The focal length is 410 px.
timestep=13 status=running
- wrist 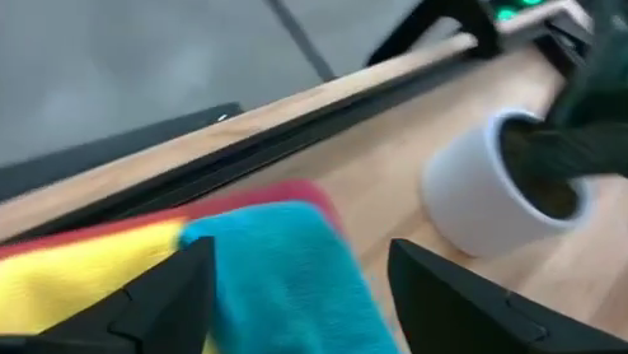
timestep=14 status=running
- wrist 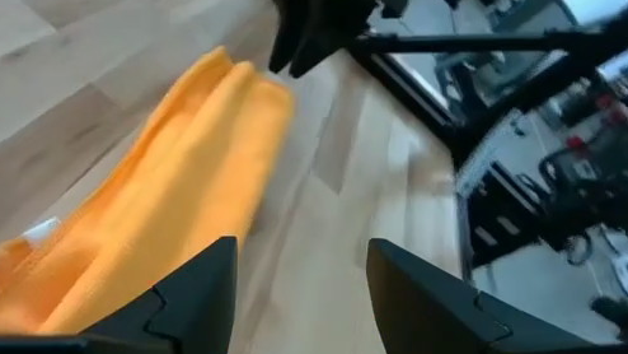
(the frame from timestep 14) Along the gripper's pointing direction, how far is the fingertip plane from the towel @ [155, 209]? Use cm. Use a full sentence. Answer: Counting only the direction the gripper points, the towel @ [155, 209] is ahead of the jaw tips by 12.9 centimetres.
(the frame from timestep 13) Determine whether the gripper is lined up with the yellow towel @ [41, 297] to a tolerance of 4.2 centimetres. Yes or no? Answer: no
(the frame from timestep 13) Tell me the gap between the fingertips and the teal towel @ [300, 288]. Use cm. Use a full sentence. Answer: The Euclidean distance from the gripper fingertips to the teal towel @ [300, 288] is 8.1 centimetres.
